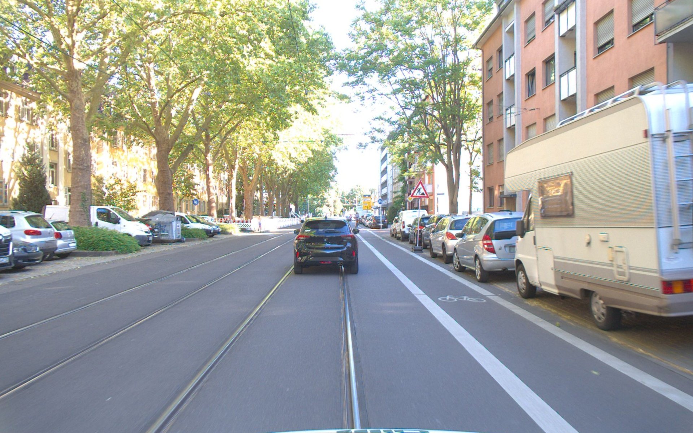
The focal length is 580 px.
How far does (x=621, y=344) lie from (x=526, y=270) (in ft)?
13.3

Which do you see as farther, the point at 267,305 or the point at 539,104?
the point at 539,104

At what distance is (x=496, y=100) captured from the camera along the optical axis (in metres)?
39.3

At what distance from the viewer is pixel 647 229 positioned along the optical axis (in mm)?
6754

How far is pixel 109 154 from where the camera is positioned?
56095 mm

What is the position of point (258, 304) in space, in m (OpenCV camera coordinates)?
(-1.61, 1.50, 10.09)

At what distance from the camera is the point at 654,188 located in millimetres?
6610

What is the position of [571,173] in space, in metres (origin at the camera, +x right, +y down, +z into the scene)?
(3.25, -0.56, 8.61)

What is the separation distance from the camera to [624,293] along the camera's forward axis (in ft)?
24.3

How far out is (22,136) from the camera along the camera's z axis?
41708 millimetres

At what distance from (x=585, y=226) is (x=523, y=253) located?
3.07 m

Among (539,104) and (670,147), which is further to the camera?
(539,104)

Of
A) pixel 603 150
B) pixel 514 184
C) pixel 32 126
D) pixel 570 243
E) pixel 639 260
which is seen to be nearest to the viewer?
pixel 639 260

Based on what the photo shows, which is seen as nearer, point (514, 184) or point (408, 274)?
point (514, 184)

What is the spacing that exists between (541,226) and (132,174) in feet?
194

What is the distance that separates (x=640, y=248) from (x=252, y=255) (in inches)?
660

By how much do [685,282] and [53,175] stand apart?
160 ft

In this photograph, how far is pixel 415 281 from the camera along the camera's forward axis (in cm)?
1352

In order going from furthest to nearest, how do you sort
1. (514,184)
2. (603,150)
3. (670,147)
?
(514,184)
(603,150)
(670,147)

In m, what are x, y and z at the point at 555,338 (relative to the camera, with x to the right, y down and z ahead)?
(2.63, 1.54, 7.54)

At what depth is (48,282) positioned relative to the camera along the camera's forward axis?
1446 cm

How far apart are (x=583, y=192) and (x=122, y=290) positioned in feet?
30.1

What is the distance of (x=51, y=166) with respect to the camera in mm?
47284
